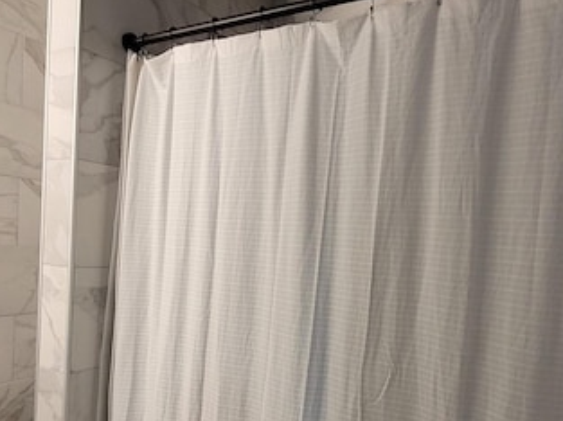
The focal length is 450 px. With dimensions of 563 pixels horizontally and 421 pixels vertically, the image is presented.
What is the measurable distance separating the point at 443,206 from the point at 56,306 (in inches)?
41.6

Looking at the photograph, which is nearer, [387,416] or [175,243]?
[387,416]

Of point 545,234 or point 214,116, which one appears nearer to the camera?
point 545,234

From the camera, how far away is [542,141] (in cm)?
79

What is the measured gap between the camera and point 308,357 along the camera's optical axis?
968mm

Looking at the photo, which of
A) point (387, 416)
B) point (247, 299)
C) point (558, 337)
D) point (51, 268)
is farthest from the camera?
point (51, 268)

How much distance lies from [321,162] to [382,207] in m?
0.18

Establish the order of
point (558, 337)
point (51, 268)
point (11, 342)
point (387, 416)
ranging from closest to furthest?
point (558, 337), point (387, 416), point (51, 268), point (11, 342)

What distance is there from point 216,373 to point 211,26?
0.88 metres

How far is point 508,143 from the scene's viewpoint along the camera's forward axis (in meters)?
0.82

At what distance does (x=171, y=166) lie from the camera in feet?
4.05

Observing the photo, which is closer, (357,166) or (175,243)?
(357,166)

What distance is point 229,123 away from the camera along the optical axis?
116 cm

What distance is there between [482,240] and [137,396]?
38.6 inches

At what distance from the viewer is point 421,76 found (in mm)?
927

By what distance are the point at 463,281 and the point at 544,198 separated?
0.67 feet

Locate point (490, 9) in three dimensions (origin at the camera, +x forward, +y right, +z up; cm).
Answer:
(88, 40, 37)

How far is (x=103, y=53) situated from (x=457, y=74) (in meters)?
0.97

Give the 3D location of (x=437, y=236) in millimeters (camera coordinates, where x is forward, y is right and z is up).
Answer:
(859, 312, -57)

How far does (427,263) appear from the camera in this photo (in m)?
0.86

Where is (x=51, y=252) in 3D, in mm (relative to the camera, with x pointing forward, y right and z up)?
(1309, -627, -132)

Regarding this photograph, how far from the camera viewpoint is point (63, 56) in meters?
1.35

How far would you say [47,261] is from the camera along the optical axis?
4.31 ft
